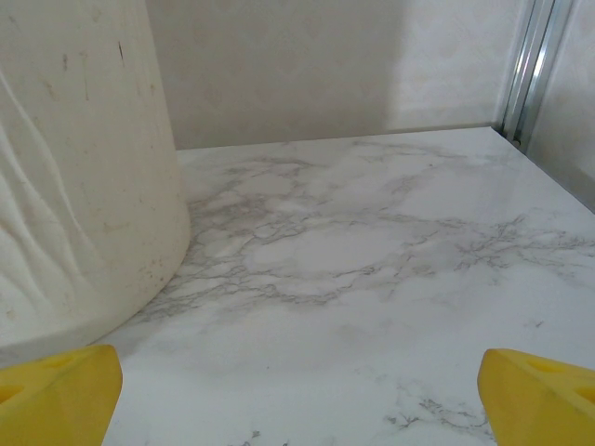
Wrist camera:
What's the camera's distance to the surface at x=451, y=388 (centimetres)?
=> approximately 18.8 centimetres
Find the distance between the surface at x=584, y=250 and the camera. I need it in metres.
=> approximately 0.264 metres
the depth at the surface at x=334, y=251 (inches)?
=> approximately 11.0 inches
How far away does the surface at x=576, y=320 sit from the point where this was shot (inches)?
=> approximately 8.5 inches
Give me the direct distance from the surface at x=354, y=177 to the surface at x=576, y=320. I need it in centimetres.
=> approximately 21.4 centimetres
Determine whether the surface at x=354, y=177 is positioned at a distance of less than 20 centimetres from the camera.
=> no
